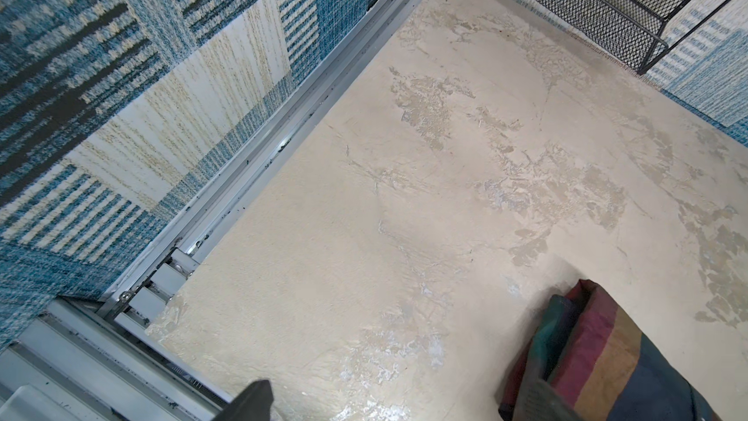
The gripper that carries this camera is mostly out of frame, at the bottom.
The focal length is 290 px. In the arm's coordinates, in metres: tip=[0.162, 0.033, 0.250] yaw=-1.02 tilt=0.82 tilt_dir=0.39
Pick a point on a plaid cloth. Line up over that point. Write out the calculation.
Plaid cloth: pixel (590, 352)
Where the gripper would land: (359, 359)
Error right in the picture ≈ 0.230 m
Error up in the picture ≈ 0.004 m
Picture right, in the arm's axes = (cos(yaw), sin(yaw)) = (cos(-1.02), sin(-1.02)) = (0.523, -0.852)
Picture up, in the arm's axes = (-sin(yaw), cos(yaw)) = (0.852, 0.523)
Move = error right · picture right + error up · picture up = 0.230 · (0.523, -0.852) + 0.004 · (0.852, 0.523) = (0.124, -0.194) m
New position = tip + move = (0.162, 0.033) + (0.124, -0.194) = (0.286, -0.161) m
Length of the move = √(0.124² + (-0.194)²) = 0.230 m
Lined up before moving (within 0.02 m)? 0.230 ≥ 0.02, so no
